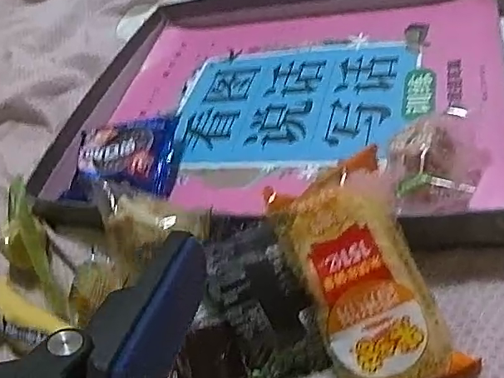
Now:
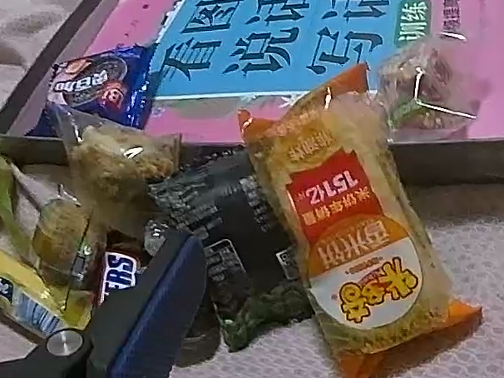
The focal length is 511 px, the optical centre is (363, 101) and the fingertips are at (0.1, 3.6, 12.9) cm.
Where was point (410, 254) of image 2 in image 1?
[417, 313]
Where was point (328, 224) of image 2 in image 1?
[345, 288]
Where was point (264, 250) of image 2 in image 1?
[288, 310]
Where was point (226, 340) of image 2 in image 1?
out of view
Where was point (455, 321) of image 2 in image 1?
[457, 370]
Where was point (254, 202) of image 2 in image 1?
[279, 269]
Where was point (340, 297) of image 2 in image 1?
[356, 351]
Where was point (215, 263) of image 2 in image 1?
[245, 322]
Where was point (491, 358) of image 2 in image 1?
out of view
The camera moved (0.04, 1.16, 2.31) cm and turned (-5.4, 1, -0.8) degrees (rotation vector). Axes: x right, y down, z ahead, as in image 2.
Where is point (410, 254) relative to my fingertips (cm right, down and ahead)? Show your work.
Match in image 1: (417, 313)
Lens distortion: too large to triangulate
Depth ≈ 15.1 cm
Right of the camera ≈ 1.4 cm
Down from the camera ≈ 4.7 cm
From the fingertips = (right, down, depth) - fingertips = (1.4, 4.7, 15.1) - (0.1, 3.6, 12.9) = (1.3, 1.1, 2.2) cm
Between the fingers? no
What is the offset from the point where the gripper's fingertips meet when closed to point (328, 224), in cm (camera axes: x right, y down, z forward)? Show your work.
Match in image 1: (345, 288)
Lens distortion: too large to triangulate
Depth ≈ 15.5 cm
Right of the camera = (x - centre x) × depth / focal length = (328 - 363) × 15.5 / 511 = -1.1 cm
Down from the camera = (y - centre y) × depth / focal length = (224 - 101) × 15.5 / 511 = 3.7 cm
From the fingertips = (right, down, depth) - fingertips = (-1.1, 3.7, 15.5) - (0.1, 3.6, 12.9) = (-1.2, 0.1, 2.6) cm
Between the fingers? no
